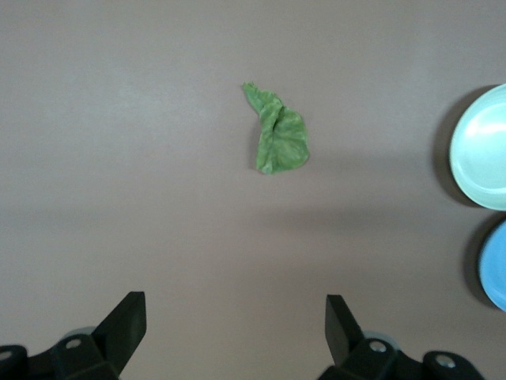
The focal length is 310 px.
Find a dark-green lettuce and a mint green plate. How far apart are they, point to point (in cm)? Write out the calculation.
Dark-green lettuce: at (277, 133), depth ≈ 48.1 cm
Mint green plate: at (482, 151), depth ≈ 48.6 cm
Offset in the image plane ≈ 33.1 cm
Depth offset = 48.6 − 48.1 = 0.5 cm
Total distance = √(offset in the image plane² + depth offset²) = √(33.1² + 0.5²) = 33.1 cm
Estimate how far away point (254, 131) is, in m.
0.487
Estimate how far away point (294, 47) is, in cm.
46.5
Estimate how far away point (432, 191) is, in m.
0.509
